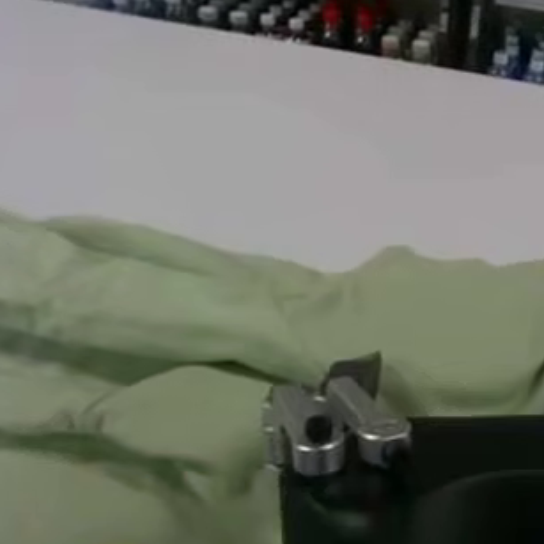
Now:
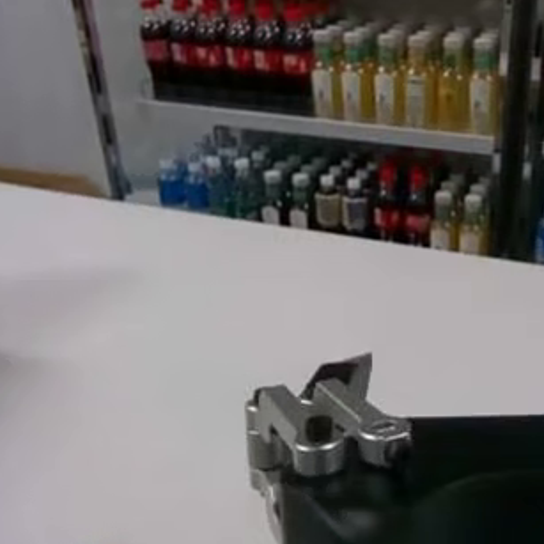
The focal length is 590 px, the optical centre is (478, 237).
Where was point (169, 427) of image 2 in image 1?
[116, 186]
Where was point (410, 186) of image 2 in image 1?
[356, 30]
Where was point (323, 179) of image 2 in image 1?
[263, 18]
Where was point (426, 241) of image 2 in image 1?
hidden
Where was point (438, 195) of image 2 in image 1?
[385, 39]
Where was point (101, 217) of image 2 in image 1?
[20, 13]
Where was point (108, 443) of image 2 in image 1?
[57, 196]
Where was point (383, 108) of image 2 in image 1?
out of view
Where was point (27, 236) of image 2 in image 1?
out of view
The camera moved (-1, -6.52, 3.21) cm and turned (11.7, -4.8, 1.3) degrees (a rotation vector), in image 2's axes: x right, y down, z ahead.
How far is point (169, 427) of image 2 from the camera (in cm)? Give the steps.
Same point in image 1: (116, 186)
Lens distortion: small
Corrected for the turn = (116, 186) rotated by (-11.7, 4.8, -1.3) degrees = (180, 314)
Disparity in y = 314 − 427 = -113 px
Pixels from centre = 314 − 237 = 77 px
Depth = (focal length × move down − pixels from centre × move ahead) ÷ disparity = (590 × (-6.52) − 77 × 3.21) ÷ (-113) = (-3846.8 − 247.17) ÷ (-113) = -4093.97 ÷ (-113) = 36.2 cm
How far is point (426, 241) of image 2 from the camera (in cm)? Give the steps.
Same point in image 1: hidden, so can't triangulate
Depth by eye ≈ 140.6 cm
